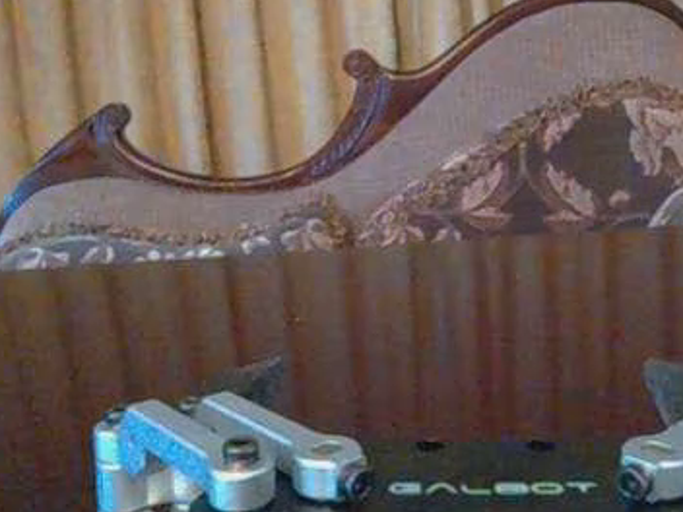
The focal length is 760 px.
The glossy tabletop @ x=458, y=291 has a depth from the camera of forty-one centimetres.
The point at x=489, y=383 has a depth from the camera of thirty centimetres.
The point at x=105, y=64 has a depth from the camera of two hundred twenty-three centimetres.
